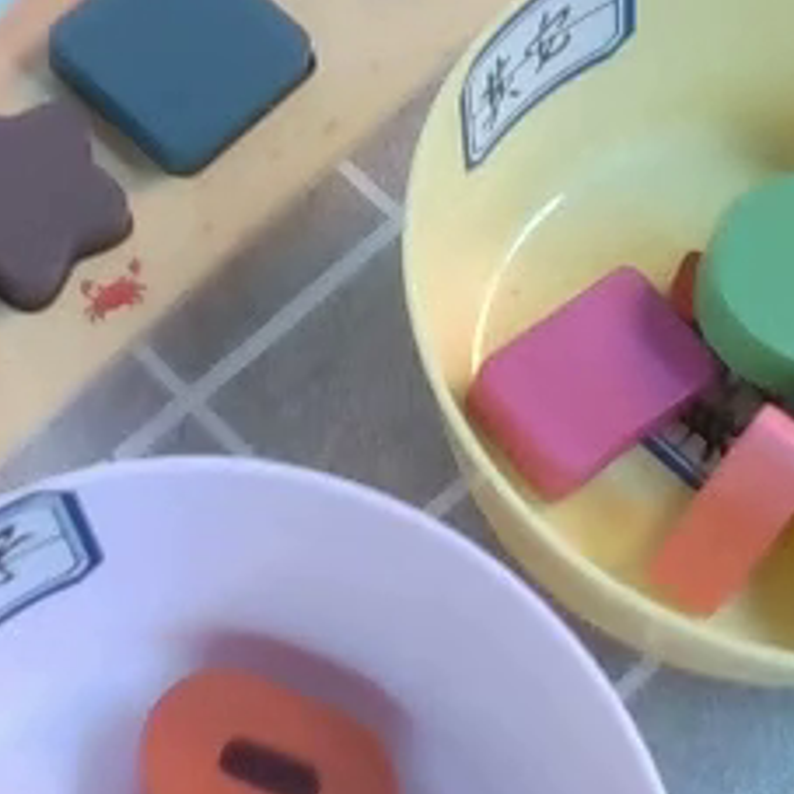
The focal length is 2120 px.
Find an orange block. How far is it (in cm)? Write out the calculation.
Location: (739, 505)
Edges: (699, 486), (775, 543)
Span in the image = sqrt((775 - 699)**2 + (543 - 486)**2) = 95 px
Actual span ~ 1.3 cm
Distance = focal length * actual span / span in the image = 2120 * 1.3 / 95 = 29.0 cm
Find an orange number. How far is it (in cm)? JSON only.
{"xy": [260, 753], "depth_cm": 29.8}
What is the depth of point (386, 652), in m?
0.296
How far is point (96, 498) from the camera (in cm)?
28.3
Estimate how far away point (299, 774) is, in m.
0.297
